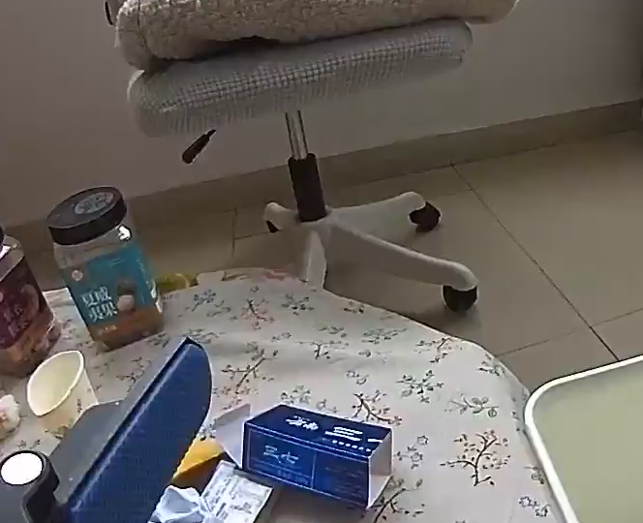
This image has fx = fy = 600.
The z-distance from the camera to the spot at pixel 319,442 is 16.7 in.
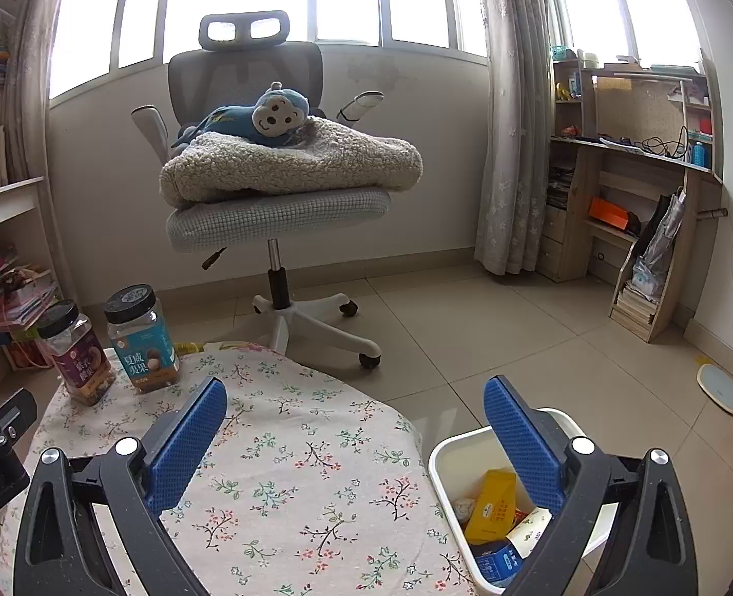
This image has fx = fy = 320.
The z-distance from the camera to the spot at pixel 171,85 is 25.3 in.
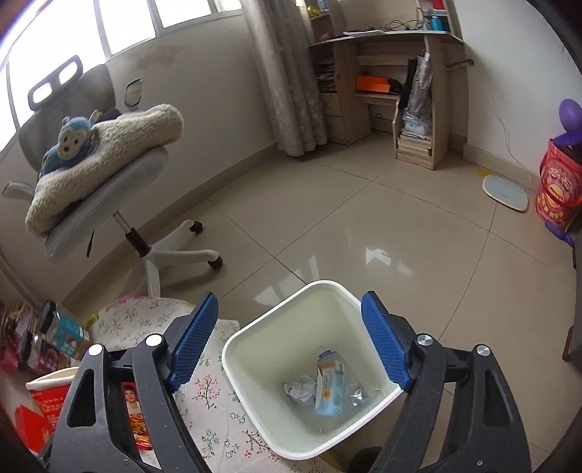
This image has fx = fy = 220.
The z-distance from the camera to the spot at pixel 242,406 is 9.4 in.
